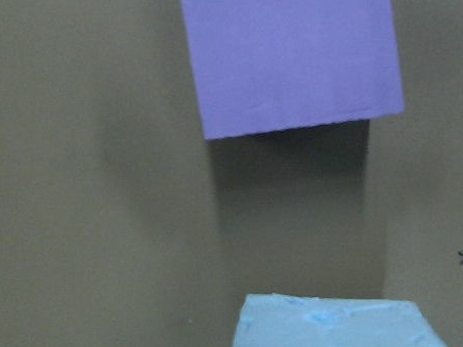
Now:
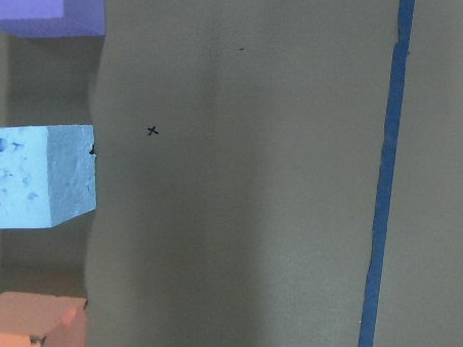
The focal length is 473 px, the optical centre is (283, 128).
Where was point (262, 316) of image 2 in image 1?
out of view
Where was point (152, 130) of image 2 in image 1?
out of view
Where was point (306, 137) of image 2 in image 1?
out of view
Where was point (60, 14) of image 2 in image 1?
[400, 107]
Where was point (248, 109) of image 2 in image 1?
out of view
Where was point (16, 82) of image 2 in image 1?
[230, 202]
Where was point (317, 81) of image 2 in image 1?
out of view
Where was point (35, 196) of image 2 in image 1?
out of view
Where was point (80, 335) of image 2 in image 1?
out of view
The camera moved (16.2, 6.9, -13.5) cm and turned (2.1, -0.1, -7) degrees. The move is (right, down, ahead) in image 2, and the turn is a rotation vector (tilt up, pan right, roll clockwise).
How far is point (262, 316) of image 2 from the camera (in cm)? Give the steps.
Match in image 1: out of view, so can't triangulate
Estimated depth ≈ 33.4 cm
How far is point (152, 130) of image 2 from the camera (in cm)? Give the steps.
Match in image 1: out of view, so can't triangulate
Estimated depth ≈ 33.3 cm
